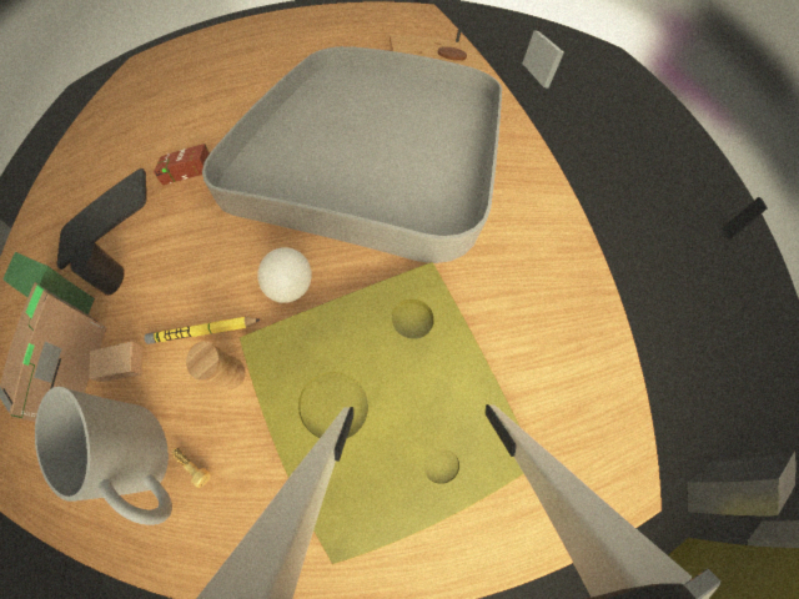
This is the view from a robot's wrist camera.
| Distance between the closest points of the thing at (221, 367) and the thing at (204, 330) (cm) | 2.0cm |
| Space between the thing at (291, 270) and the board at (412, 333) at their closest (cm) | 1.0cm |
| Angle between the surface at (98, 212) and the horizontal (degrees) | 0° |
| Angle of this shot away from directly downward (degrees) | 23° |
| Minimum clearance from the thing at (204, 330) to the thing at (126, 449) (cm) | 5.2cm |
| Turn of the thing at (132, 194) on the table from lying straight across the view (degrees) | 32° |
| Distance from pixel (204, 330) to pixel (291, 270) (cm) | 8.8cm |
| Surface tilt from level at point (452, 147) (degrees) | 0° |
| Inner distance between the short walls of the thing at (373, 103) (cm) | 30.6cm |
